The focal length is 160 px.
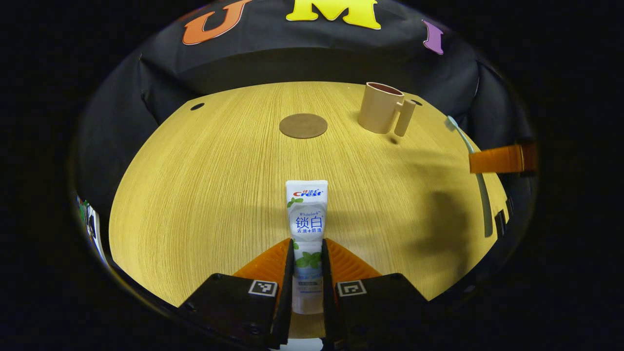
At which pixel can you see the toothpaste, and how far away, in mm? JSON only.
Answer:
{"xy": [307, 229], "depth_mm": 128}

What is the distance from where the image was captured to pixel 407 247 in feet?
0.45

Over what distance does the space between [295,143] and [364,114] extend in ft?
0.48

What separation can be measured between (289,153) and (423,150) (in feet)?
0.86

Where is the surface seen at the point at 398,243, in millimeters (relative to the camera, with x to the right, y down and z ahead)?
(99, 86, 143)

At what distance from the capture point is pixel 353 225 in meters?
0.16

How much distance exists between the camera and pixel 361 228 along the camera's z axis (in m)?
0.16

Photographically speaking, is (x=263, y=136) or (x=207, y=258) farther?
(x=263, y=136)

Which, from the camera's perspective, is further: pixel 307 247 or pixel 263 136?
pixel 263 136

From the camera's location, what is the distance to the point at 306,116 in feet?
0.94

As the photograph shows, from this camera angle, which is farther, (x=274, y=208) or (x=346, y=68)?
(x=346, y=68)

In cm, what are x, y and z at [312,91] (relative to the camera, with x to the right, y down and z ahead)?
(0.1, -28.9, 39.2)

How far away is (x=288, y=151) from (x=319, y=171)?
0.06 meters

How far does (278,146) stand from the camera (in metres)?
0.23

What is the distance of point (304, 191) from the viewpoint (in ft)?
0.47

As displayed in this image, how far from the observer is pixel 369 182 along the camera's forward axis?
195mm

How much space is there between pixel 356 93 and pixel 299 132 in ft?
1.02

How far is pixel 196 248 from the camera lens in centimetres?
12.4

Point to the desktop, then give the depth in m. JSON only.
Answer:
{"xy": [204, 185], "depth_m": 0.179}
